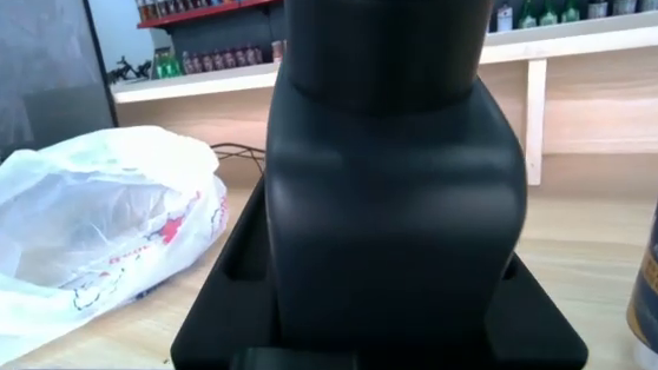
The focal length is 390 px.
[request] Tell me by how much the bag at x=83, y=239 is farther from the camera than the point at x=389, y=170.
[reply] 494mm
[request] The point at x=71, y=129 is less than 490mm from camera, true? Write 1 for yes and 0 for no.
[reply] 0
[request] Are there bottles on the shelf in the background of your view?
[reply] Yes, there are bottles lined up on the shelf in the background.
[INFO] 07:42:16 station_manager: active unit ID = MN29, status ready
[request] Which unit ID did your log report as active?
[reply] MN29
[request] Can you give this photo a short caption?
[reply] Black gripper above a wooden worktop
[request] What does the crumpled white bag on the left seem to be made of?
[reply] It seems to be made of thin, translucent plastic.
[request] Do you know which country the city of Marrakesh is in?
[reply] Morocco
[request] Judging from the image, how far is the point at x=245, y=288 from the point at x=389, y=170?
[reply] 41mm
